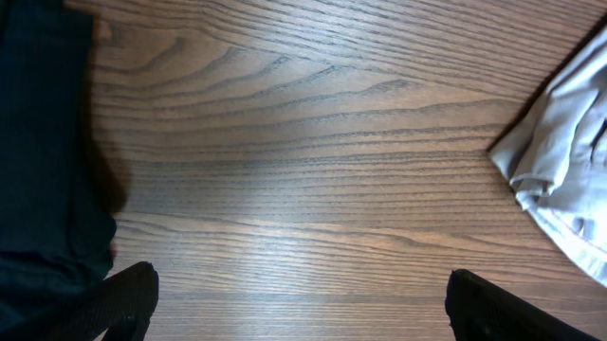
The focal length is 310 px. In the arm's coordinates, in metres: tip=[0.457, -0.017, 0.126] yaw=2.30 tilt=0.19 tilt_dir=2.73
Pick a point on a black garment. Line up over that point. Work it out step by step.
Black garment: pixel (58, 228)
Where the gripper would land: (270, 151)
Gap right in the picture ~ -0.124 m
Gap up in the picture ~ -0.030 m
Picture right, in the arm's axes = (cos(yaw), sin(yaw)) = (cos(2.30), sin(2.30)) = (-0.666, 0.746)
Picture up, in the arm's axes = (-sin(yaw), cos(yaw)) = (-0.746, -0.666)
Move = gap right * picture right + gap up * picture up = -0.124 * (-0.666, 0.746) + (-0.030) * (-0.746, -0.666) = (0.105, -0.073) m
New position = tip + move = (0.457, -0.017) + (0.105, -0.073) = (0.562, -0.090) m
Distance to move = sqrt(0.105**2 + (-0.073)**2) = 0.128 m
Lined up before the move (within 0.02 m)? 0.128 >= 0.02, so no
